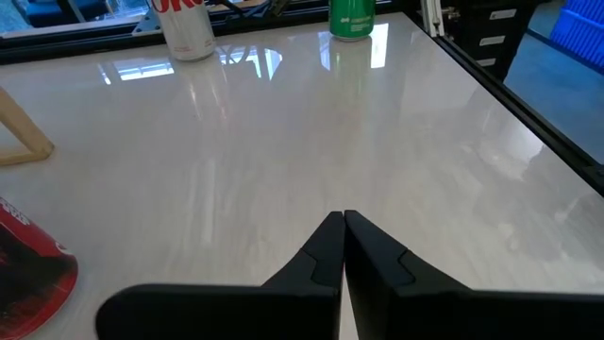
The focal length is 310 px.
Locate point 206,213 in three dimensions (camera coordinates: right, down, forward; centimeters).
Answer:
(-7.7, 3.2, 24.0)

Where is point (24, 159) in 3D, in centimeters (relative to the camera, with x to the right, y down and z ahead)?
(-27.7, -1.4, 29.8)

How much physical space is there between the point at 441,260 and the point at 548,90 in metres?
2.086

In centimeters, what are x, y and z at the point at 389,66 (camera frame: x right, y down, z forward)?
(10.6, -13.4, 38.1)

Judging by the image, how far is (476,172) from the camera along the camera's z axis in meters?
0.249

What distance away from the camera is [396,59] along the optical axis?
1.285 ft

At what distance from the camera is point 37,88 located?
16.33 inches

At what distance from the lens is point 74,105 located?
0.374 m

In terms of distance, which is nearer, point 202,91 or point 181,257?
point 181,257

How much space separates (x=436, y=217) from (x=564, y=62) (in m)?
2.430

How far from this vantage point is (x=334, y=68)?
0.388 m

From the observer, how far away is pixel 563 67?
1891mm

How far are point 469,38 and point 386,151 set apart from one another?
1.393 feet

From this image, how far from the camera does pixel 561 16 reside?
80.24 inches

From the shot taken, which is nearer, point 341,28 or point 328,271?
point 328,271

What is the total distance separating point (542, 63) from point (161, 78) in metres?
2.385

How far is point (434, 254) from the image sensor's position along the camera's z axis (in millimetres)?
201

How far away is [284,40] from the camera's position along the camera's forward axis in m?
0.460

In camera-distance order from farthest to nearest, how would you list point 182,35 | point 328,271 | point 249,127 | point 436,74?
point 182,35, point 436,74, point 249,127, point 328,271

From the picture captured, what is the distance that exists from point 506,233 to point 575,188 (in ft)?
0.253

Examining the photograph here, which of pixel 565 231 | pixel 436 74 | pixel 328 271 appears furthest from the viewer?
pixel 436 74

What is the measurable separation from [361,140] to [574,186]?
0.167 meters

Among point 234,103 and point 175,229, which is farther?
point 234,103
